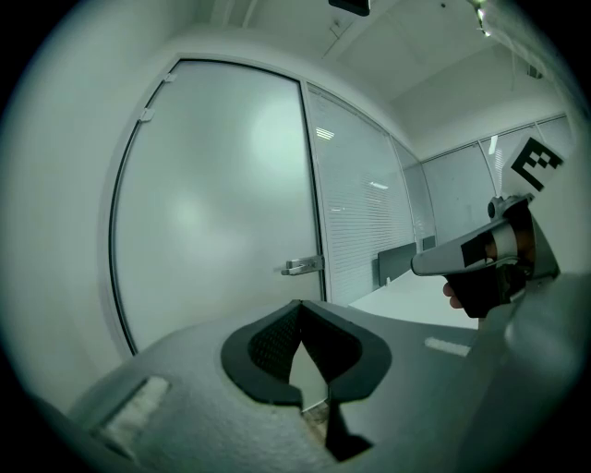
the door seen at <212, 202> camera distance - 45.2 centimetres.
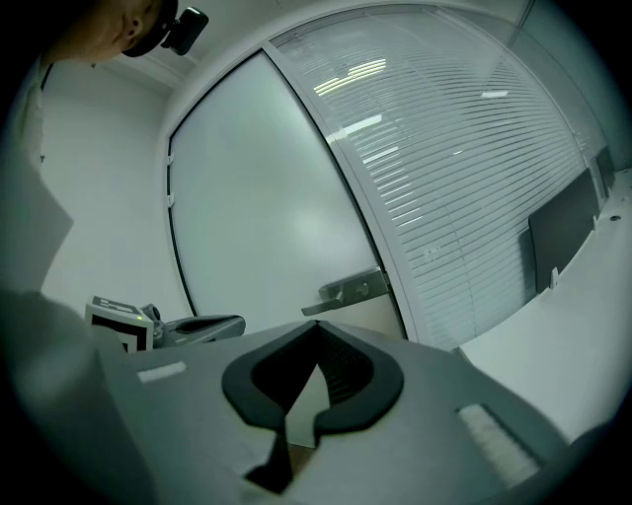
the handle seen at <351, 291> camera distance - 35.8 centimetres.
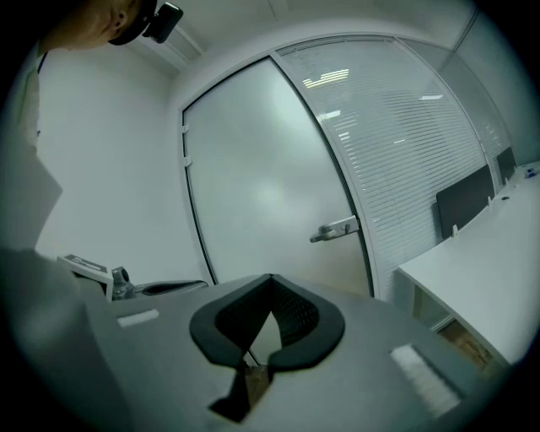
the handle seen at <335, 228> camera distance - 50.9 centimetres.
